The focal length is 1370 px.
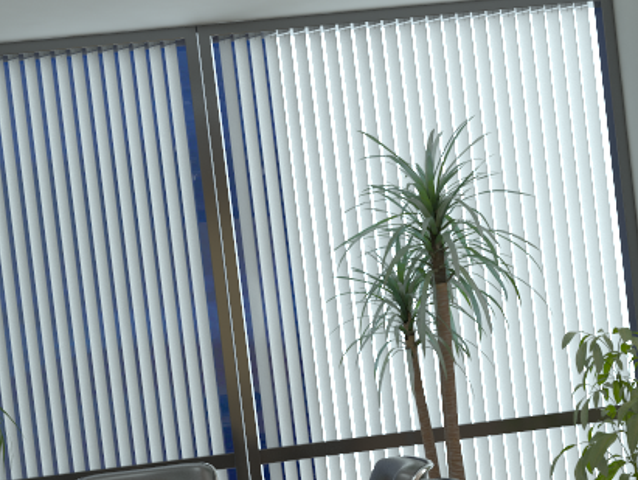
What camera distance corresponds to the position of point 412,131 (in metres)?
7.51

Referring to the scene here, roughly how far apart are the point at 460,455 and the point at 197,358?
1.67m

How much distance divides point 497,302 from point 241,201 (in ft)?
4.88

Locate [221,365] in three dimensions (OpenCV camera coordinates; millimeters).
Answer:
(-524, 682, 7442)

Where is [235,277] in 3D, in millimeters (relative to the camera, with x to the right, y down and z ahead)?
(-438, 201, 7316)

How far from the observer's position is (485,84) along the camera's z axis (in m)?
7.52

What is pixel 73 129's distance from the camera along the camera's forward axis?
24.4 feet

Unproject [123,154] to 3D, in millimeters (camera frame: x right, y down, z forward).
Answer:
(-1027, -444, 7447)

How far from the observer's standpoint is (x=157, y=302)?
7396mm

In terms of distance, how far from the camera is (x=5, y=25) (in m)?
7.03

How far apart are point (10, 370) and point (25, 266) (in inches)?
22.1

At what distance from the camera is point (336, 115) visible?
7.50 meters

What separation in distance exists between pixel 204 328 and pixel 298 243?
0.68 m

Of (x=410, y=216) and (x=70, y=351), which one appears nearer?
(x=410, y=216)

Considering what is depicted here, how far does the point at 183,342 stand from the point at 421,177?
5.43ft

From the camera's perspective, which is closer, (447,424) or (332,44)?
(447,424)

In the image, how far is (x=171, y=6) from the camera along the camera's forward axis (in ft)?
22.9

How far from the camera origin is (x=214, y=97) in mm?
7381

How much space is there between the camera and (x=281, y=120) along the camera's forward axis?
748cm

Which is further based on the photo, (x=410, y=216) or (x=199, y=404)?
(x=199, y=404)

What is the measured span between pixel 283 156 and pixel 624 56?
191 cm
